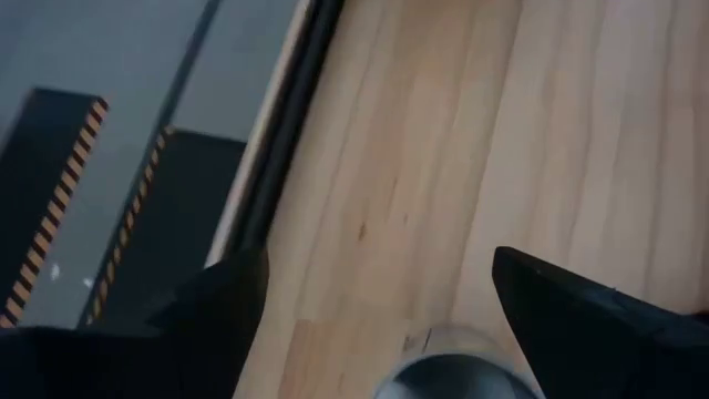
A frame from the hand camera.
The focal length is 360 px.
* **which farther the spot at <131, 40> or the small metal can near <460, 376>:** spot at <131, 40>
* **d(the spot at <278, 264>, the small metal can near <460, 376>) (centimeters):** 12.8
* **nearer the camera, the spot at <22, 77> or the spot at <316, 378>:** spot at <316, 378>
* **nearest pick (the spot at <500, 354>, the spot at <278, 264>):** spot at <500, 354>
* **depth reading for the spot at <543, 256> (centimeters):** 20.2
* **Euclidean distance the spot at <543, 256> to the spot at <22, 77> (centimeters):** 211.5
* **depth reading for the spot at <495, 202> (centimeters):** 21.5
